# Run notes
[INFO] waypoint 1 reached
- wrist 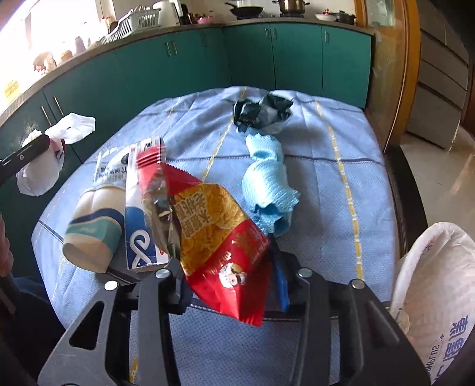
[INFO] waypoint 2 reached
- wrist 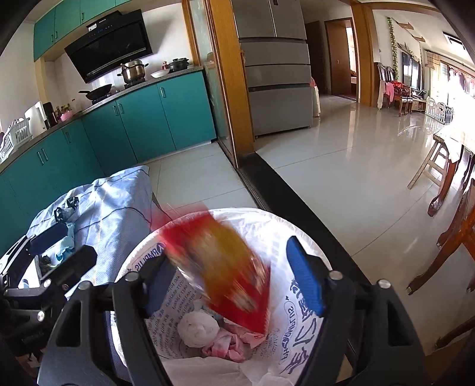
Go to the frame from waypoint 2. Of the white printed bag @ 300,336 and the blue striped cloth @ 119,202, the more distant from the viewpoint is the blue striped cloth.
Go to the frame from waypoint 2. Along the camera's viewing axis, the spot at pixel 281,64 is 1362 mm out.
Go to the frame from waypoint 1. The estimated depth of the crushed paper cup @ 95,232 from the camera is 130 mm.
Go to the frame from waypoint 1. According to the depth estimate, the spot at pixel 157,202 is 79 mm from the camera.
